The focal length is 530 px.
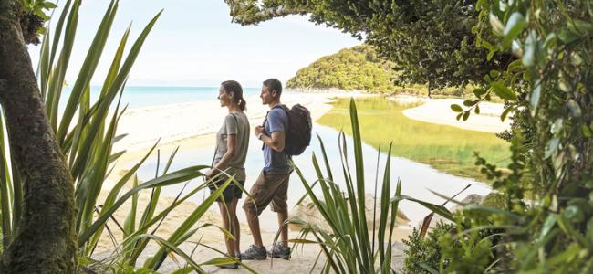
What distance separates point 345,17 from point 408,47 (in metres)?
0.49

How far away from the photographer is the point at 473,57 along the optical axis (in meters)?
3.57

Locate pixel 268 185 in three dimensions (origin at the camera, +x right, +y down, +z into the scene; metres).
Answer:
(-0.21, 0.37, 4.08)

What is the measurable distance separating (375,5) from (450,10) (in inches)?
19.0

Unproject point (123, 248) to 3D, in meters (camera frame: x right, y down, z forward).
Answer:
(-0.50, 0.32, 1.53)

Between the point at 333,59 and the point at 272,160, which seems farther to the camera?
the point at 333,59

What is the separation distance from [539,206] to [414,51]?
133 inches

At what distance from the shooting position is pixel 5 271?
3.94 ft

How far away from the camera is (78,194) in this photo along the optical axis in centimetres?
154

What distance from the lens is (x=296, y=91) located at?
6419 centimetres

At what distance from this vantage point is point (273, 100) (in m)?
3.95

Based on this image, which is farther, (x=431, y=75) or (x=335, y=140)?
(x=335, y=140)

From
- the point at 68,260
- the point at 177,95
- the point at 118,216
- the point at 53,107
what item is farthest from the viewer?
the point at 177,95

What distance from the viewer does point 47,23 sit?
1.85 metres

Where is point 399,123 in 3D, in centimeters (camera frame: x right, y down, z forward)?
(469, -60, 2427)

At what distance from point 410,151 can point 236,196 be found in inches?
472

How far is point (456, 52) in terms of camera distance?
3.52 m

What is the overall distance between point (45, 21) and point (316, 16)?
2886 mm

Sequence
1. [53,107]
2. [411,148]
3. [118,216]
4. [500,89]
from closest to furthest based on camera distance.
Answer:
[500,89] < [53,107] < [118,216] < [411,148]

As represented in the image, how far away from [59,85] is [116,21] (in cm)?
8205

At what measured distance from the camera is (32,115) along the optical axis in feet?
4.02

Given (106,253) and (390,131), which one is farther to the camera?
(390,131)

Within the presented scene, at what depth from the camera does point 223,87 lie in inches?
149
